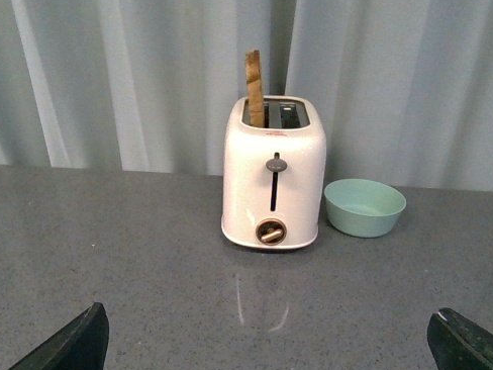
[INFO] the cream toaster - width: 0.12 m
